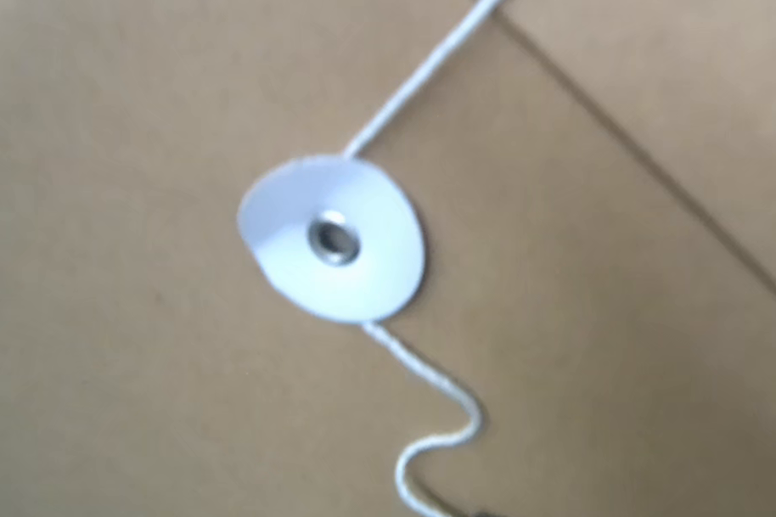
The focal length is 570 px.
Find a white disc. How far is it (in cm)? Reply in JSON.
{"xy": [328, 223], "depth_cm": 7.4}
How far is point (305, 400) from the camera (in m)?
0.089
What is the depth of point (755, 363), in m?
0.065
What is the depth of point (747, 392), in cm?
6.6
